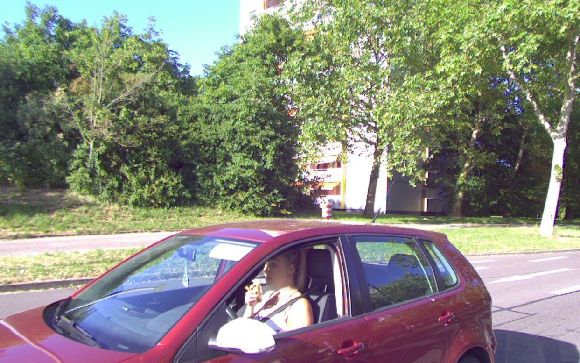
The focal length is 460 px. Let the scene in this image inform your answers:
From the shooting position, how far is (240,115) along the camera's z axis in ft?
74.8

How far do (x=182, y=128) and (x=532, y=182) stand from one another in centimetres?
3213

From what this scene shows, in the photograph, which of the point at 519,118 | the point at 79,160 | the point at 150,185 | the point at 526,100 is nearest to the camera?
the point at 79,160

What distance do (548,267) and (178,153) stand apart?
1584 centimetres

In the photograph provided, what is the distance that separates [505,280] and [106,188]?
50.1 feet

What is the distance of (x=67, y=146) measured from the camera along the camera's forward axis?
65.0 ft

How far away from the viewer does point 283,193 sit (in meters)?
24.6

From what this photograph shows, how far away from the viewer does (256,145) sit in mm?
23079

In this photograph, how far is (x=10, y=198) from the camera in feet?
57.2

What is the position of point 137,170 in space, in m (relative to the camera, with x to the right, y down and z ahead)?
(-6.73, -0.44, 20.42)

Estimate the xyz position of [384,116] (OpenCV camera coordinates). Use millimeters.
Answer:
(4376, -2882, 21706)

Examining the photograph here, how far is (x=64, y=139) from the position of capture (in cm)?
1982

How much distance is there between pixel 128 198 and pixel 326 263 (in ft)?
55.3

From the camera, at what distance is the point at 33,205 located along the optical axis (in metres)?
17.3

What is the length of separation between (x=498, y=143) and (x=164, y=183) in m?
31.7

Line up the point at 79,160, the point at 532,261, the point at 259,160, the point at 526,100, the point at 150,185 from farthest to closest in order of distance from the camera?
the point at 526,100 > the point at 259,160 > the point at 150,185 > the point at 79,160 > the point at 532,261

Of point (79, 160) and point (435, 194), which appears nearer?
point (79, 160)

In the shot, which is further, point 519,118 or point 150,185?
point 519,118

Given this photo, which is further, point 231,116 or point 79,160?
point 231,116

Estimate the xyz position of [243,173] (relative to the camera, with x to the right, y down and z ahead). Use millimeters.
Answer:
(-2185, -364, 21584)

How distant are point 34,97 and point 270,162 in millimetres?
10973

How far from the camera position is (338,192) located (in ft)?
167

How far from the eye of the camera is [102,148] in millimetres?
19377
